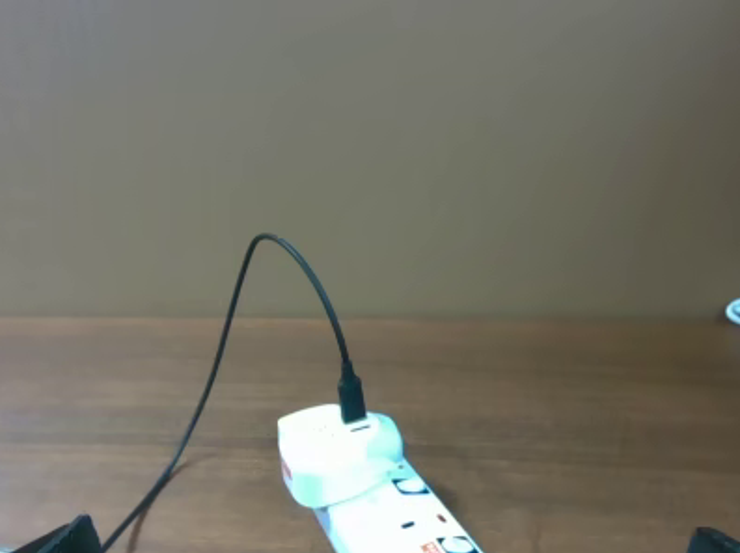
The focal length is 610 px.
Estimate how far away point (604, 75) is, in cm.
54.1
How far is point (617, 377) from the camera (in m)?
0.524
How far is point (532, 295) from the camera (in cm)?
63.9
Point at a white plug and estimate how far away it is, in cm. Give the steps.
Location: (342, 457)
Endpoints: (282, 469), (397, 430)
Span in pixels = sqrt((397 - 282)^2 + (469 - 430)^2) = 121 px
Physical span: about 6.9 cm
Distance = focal length * physical span / span in pixels = 610 * 6.9 / 121 = 34.8 cm
